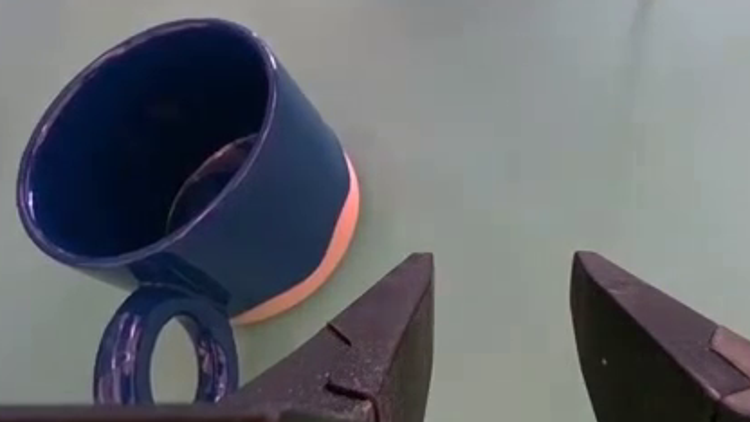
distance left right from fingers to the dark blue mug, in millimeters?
left 146 millimetres
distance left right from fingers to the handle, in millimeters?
left 113 millimetres
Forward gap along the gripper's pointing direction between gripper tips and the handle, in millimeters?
72 millimetres
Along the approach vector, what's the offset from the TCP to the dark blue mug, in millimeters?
172 millimetres
